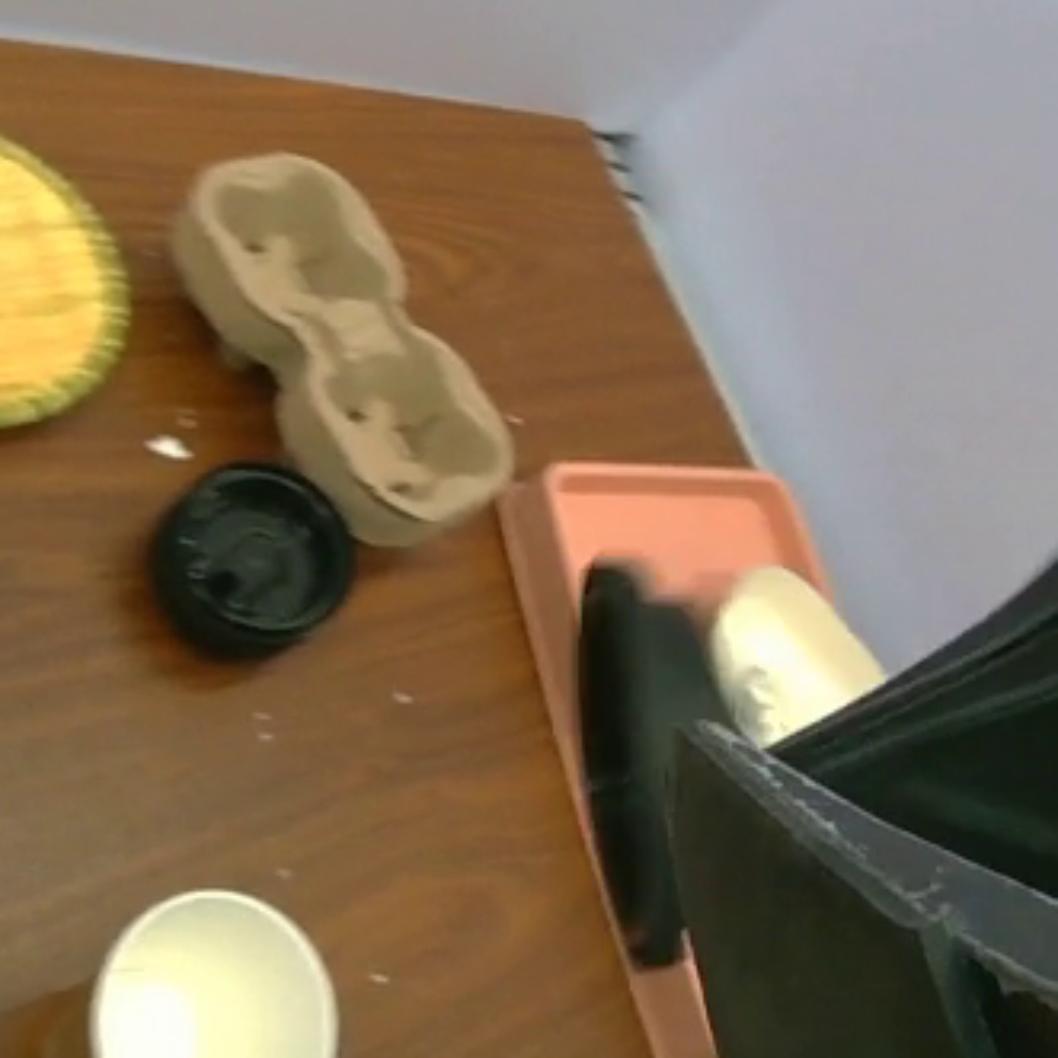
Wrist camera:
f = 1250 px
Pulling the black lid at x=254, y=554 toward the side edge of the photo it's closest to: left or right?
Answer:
Left.
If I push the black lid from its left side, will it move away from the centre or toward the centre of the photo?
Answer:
Toward the centre.
